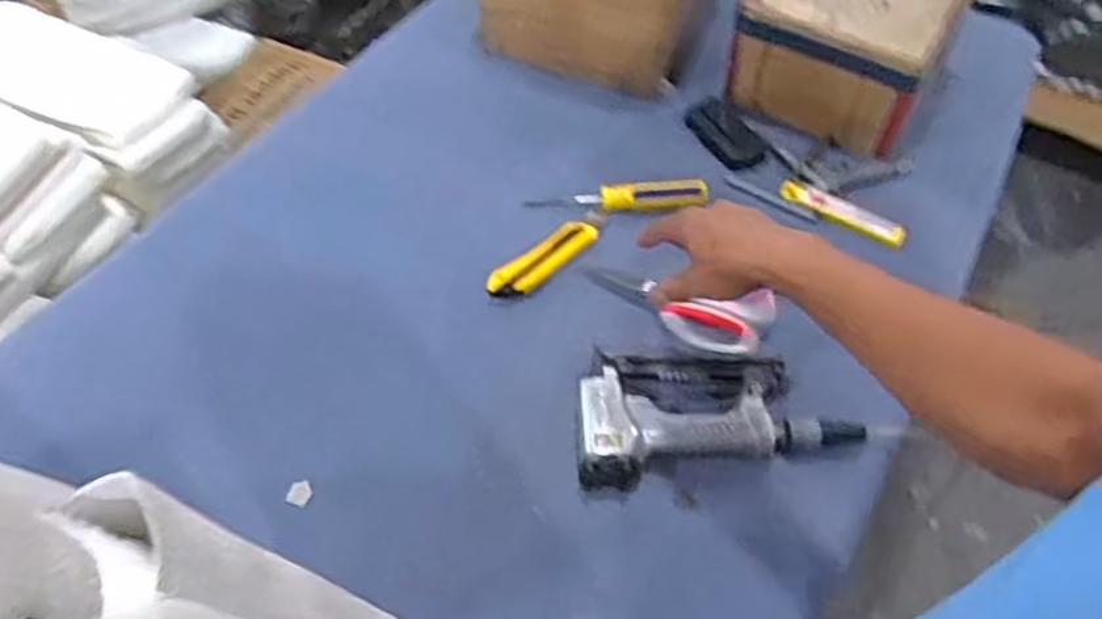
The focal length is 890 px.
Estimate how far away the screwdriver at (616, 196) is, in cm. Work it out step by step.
Edges: (524, 204), (709, 192)
Real size across the view ~ 19.9 cm
Size in pixels = sqrt((709 - 524)**2 + (204 - 192)**2) = 185 px
Distance from the camera = focal length * real size / size in pixels = 890 * 19.9 / 185 = 95.7 cm
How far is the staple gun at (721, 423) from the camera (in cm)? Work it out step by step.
Edges: (578, 423), (864, 425)
Real size across the view ~ 25.3 cm
Size in pixels = sqrt((864 - 578)**2 + (425 - 423)**2) = 286 px
Distance from the camera = focal length * real size / size in pixels = 890 * 25.3 / 286 = 78.7 cm
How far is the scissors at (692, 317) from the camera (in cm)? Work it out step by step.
Edges: (587, 276), (777, 301)
Real size across the view ~ 18.8 cm
Size in pixels = sqrt((777 - 587)**2 + (301 - 276)**2) = 192 px
Distance from the camera = focal length * real size / size in pixels = 890 * 18.8 / 192 = 87.1 cm
